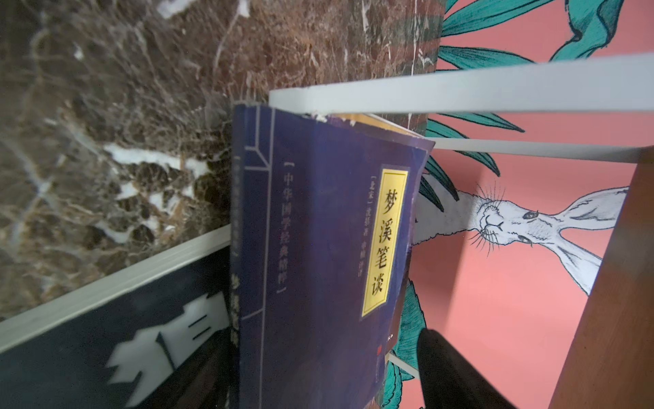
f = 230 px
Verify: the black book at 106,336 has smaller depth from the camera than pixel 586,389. yes
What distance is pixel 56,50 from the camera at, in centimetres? approximately 7.3 cm
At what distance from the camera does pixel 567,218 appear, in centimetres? approximately 31.4 cm
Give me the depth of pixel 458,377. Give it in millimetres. approximately 65 mm
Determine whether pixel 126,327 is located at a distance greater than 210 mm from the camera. no
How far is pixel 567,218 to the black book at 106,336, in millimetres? approximately 474 mm
